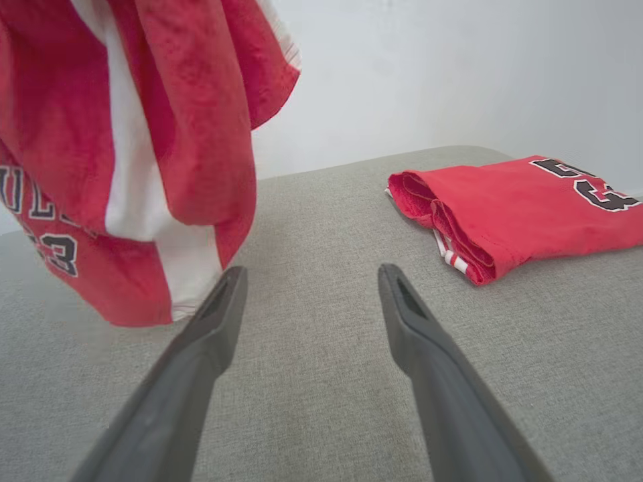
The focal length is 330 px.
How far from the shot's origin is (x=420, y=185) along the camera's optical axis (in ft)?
1.052

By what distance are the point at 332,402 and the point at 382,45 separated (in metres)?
0.615

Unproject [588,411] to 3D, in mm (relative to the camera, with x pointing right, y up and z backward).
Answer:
(144, -92, -163)

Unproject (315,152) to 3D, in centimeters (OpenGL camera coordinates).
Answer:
(-1.1, 17.7, -67.0)

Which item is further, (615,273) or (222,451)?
(615,273)

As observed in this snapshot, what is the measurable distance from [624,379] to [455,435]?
0.193 metres

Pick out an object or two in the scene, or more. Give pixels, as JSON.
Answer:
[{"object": "hanging cloth", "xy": [116, 140]}]

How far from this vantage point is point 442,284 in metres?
0.245

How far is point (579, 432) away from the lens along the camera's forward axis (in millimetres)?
156

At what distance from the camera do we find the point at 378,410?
177 millimetres

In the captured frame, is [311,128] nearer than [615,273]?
No

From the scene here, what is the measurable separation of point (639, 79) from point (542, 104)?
0.746 feet

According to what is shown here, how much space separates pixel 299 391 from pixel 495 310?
0.144 meters

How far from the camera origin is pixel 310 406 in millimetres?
183

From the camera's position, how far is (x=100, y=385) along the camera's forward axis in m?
0.209

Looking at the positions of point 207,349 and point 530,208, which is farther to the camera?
point 530,208

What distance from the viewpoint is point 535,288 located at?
232 millimetres

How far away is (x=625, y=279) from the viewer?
0.230 m
